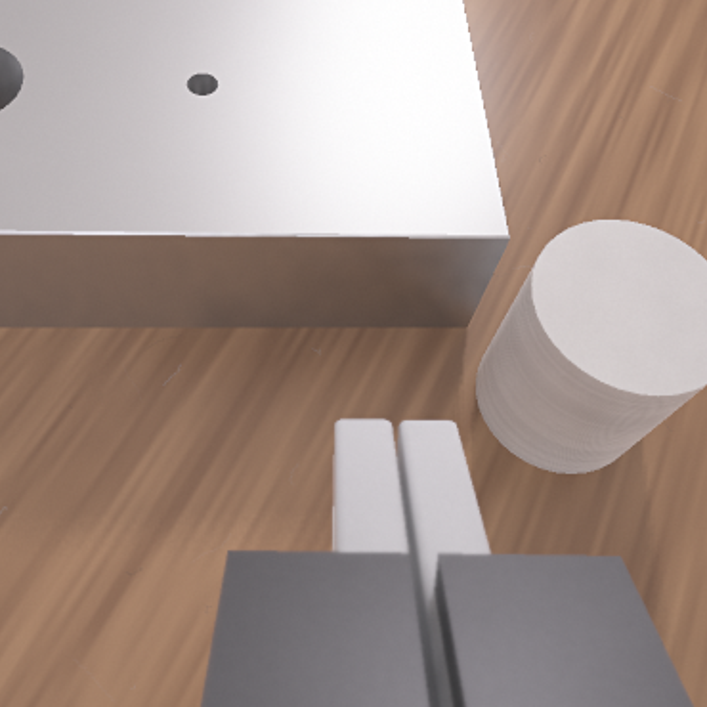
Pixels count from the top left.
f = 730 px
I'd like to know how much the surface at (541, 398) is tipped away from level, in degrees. 90°
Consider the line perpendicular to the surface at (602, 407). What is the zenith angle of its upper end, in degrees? 90°
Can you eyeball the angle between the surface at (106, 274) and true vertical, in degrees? 0°
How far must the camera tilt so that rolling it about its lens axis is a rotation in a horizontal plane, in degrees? 29°
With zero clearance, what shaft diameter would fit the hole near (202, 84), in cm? 0.8 cm
